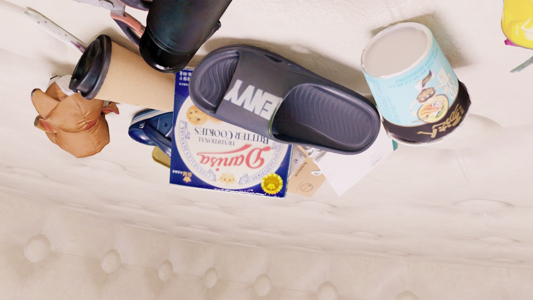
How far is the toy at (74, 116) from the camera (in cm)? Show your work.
Edges: (31, 92), (110, 141)
Real size across the line of sight ≈ 16.5 cm
Size in the image = √((110 - 31)² + (141 - 92)²) = 93 px
Focal length ≈ 380 px
Depth = focal length × real size / size in the image = 380 × 16.5 / 93 = 67.4 cm
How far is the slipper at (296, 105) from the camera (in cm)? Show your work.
Edges: (195, 68), (376, 137)
Real size across the line of sight ≈ 25.2 cm
Size in the image = √((376 - 195)² + (137 - 68)²) = 194 px
Depth = focal length × real size / size in the image = 380 × 25.2 / 194 = 49.4 cm
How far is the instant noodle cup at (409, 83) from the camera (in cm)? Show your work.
Edges: (385, 28), (441, 139)
Real size across the line of sight ≈ 14.7 cm
Size in the image = √((441 - 385)² + (139 - 28)²) = 124 px
Depth = focal length × real size / size in the image = 380 × 14.7 / 124 = 45.0 cm
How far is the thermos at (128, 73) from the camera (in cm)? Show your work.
Edges: (80, 56), (173, 109)
Real size across the line of sight ≈ 15.6 cm
Size in the image = √((173 - 80)² + (109 - 56)²) = 107 px
Depth = focal length × real size / size in the image = 380 × 15.6 / 107 = 55.4 cm
